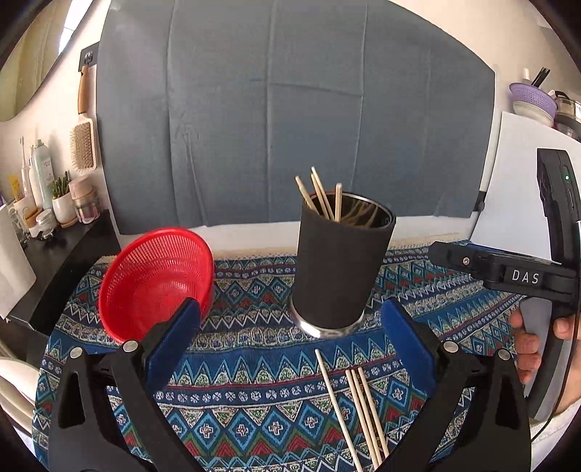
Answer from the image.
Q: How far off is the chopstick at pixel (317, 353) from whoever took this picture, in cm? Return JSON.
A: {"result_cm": 25.1}
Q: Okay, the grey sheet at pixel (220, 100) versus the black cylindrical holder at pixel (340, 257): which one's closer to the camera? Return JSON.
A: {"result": "black cylindrical holder"}
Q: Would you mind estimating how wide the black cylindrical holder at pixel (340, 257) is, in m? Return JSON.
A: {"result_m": 0.096}
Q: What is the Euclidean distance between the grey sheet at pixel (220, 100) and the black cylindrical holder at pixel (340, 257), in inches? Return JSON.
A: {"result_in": 14.3}
